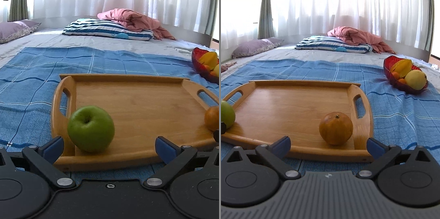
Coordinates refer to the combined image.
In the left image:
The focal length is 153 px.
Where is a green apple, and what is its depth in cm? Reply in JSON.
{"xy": [91, 128], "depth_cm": 17.6}
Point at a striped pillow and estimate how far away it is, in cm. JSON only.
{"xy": [107, 29], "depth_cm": 104.5}
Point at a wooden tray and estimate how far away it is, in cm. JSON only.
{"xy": [138, 102], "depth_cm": 31.6}
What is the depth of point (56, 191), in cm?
5.4
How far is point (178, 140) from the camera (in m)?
0.232
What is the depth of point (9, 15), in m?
1.113
